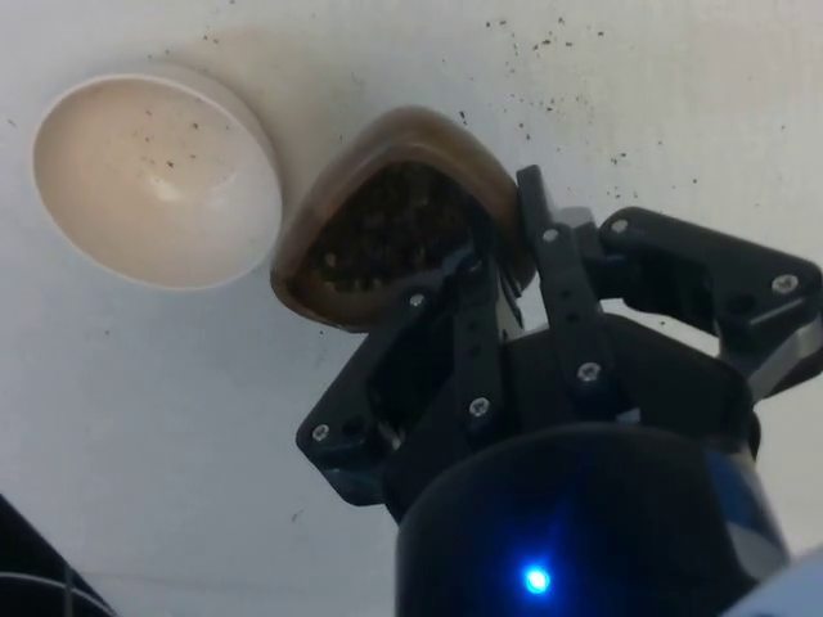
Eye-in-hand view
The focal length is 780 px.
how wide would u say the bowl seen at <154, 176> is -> roughly 11.9 cm
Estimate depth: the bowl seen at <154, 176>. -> roughly 43.4 cm
